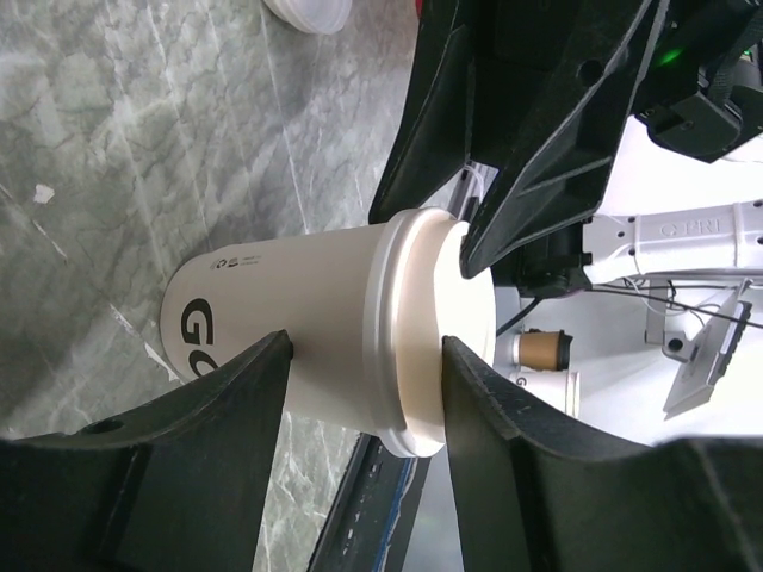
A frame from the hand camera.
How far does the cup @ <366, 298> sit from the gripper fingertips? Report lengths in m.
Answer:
0.021 m
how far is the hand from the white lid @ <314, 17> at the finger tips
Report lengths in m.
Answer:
0.208 m
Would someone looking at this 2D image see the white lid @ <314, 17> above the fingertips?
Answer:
yes
